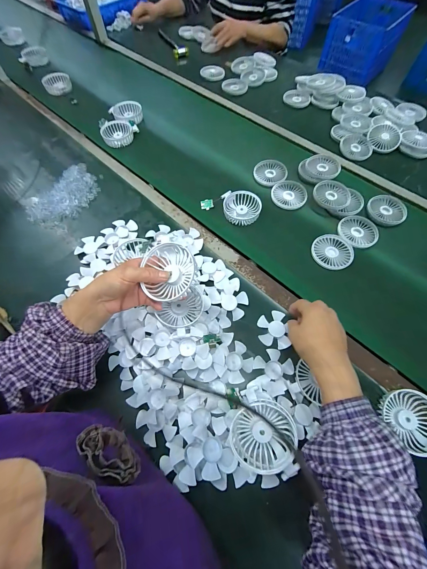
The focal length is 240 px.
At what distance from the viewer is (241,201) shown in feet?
1.98

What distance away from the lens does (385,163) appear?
678 millimetres

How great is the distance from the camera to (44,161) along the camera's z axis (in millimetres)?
696

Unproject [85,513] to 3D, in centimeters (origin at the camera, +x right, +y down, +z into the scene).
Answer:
(-9.7, 17.3, 18.2)

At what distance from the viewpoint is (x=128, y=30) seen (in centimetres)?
112.9

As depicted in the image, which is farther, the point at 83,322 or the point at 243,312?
the point at 243,312

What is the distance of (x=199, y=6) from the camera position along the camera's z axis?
1.26m

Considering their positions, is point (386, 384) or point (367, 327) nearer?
point (386, 384)

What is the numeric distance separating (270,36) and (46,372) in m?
1.50

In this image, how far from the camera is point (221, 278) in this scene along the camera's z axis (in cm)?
50.2

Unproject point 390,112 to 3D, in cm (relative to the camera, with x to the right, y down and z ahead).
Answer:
(56.1, -54.8, 76.4)

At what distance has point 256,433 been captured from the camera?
34.2cm

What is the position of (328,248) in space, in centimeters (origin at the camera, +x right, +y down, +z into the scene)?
(26.2, -8.3, 54.7)

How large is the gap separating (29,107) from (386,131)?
1148 mm

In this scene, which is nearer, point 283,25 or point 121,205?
point 121,205

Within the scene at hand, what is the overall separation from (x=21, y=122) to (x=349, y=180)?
3.409 ft

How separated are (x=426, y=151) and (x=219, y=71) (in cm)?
75.8

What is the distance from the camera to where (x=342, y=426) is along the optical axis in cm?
25.3

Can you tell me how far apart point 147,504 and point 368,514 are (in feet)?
0.68

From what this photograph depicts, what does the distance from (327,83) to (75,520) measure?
1.17 m

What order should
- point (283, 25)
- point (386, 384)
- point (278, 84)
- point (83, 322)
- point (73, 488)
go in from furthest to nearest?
point (283, 25)
point (278, 84)
point (386, 384)
point (83, 322)
point (73, 488)

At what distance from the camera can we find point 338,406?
265 millimetres

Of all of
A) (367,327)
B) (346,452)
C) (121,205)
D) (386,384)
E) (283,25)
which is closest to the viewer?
(346,452)
